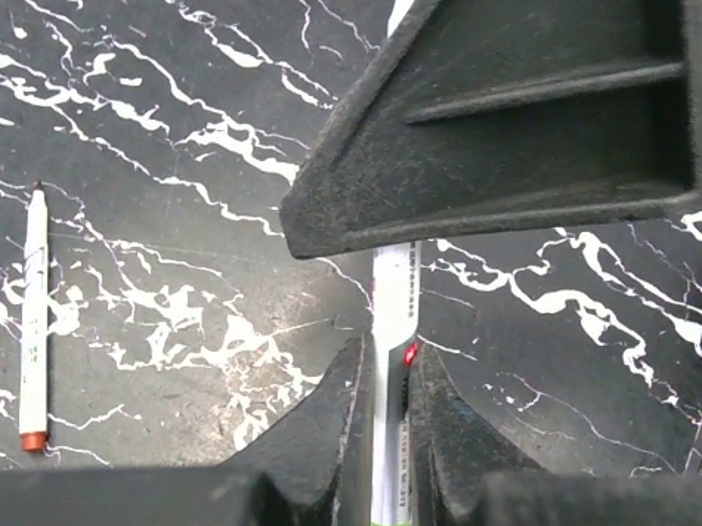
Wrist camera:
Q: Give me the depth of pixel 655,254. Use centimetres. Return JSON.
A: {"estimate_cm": 37.7}
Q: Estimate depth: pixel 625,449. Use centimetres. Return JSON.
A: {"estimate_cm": 32.8}
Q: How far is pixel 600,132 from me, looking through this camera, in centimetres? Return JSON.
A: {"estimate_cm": 11.4}
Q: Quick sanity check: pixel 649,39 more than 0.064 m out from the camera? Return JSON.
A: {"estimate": true}
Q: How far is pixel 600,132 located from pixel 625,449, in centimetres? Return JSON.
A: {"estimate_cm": 26.7}
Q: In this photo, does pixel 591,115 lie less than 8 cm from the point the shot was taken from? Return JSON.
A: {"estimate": false}
